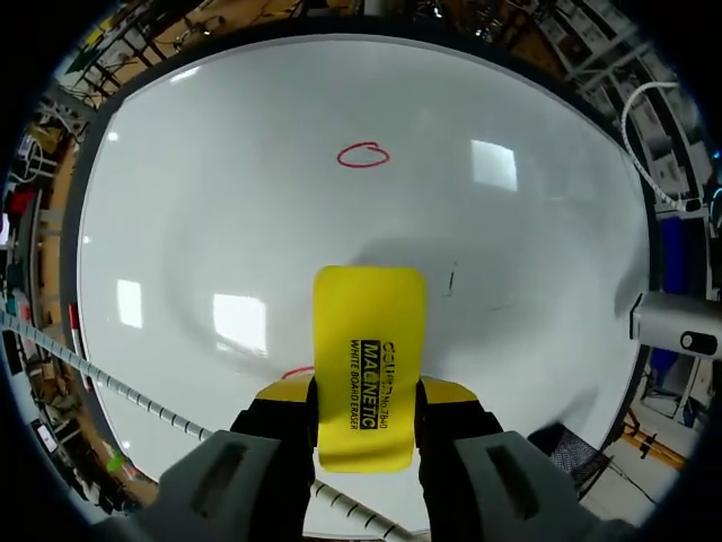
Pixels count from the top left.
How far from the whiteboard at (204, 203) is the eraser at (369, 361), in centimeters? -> 16.2
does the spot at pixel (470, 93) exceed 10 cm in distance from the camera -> Yep.
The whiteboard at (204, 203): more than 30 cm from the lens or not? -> Nope.
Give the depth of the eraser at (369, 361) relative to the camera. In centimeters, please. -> 9.2
